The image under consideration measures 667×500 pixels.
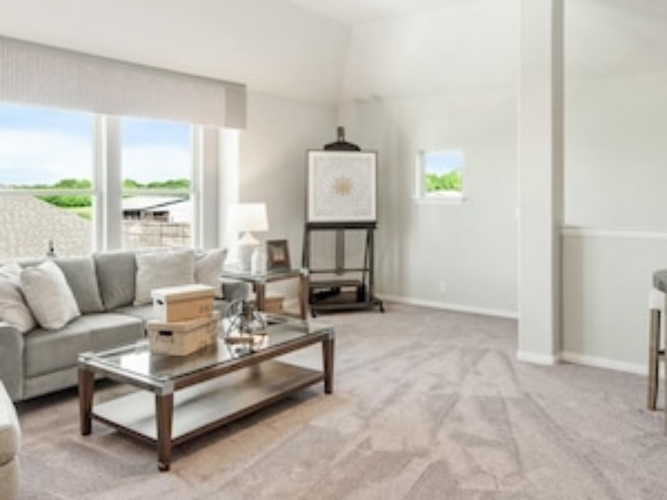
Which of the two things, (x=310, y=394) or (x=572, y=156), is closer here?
(x=310, y=394)

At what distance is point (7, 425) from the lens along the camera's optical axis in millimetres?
2331

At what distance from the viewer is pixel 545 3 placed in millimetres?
3984

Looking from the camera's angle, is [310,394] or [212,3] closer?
[310,394]

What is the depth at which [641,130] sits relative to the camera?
529 cm

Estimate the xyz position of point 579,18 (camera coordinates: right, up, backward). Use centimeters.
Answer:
(213, 200, -467)

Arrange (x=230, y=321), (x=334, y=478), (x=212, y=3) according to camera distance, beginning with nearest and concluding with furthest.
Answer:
(x=334, y=478)
(x=230, y=321)
(x=212, y=3)

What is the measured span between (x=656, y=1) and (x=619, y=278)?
2.21m

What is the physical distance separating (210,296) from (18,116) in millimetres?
2388

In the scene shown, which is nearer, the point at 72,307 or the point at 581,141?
the point at 72,307

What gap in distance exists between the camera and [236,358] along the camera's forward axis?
10.5ft

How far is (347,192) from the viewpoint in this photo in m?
6.35

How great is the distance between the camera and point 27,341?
3659 millimetres

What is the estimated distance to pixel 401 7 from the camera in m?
5.21

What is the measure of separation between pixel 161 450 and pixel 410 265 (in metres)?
4.29

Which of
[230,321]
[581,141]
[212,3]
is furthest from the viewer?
[581,141]

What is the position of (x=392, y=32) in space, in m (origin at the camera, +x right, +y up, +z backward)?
(0.62, 2.23, -5.70)

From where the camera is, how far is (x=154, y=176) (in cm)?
554

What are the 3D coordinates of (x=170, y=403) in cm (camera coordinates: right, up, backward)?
(-72, -67, -280)

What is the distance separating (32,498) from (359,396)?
1729 mm

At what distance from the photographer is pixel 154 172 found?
18.1 ft

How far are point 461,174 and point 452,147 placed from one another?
0.31m

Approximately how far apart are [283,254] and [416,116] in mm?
2153
